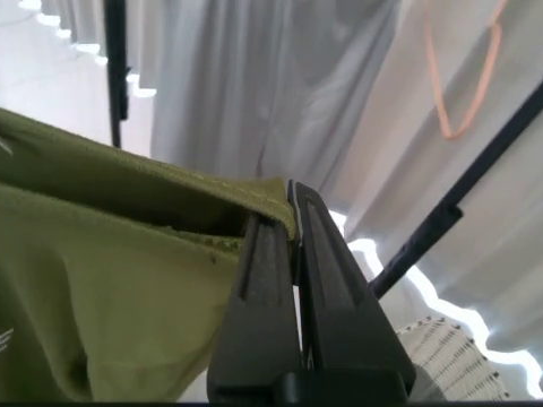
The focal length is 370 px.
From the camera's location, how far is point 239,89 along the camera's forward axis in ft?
1.819

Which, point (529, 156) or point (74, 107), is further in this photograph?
point (74, 107)

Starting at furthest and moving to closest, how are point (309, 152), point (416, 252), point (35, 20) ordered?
point (35, 20) → point (309, 152) → point (416, 252)

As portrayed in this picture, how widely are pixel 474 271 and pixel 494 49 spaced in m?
0.708

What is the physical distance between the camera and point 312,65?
0.611m

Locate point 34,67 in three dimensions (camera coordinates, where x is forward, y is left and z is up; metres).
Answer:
(1.658, 1.117, 0.642)

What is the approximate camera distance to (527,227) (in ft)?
3.525

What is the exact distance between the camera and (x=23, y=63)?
5.435ft

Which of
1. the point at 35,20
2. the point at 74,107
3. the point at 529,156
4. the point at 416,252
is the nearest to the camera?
the point at 416,252

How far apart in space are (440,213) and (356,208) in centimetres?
87.3

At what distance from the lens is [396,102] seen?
1119mm

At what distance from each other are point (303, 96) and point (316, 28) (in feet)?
0.372

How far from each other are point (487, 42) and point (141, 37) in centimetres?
134.5

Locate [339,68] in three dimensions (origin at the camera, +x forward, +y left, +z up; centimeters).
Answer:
(64.5, -11.8, 23.6)

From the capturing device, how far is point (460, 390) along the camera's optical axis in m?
0.742

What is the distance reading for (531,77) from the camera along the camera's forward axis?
89.6 cm

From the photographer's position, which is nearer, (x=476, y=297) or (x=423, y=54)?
(x=423, y=54)

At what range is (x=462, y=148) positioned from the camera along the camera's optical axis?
1.065 metres

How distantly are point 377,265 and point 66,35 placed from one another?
192.9cm

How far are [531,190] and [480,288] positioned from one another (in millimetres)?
407

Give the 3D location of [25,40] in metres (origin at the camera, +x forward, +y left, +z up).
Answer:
(1.777, 1.246, 0.828)

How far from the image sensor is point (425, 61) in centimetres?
101.3

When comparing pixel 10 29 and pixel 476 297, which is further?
pixel 10 29
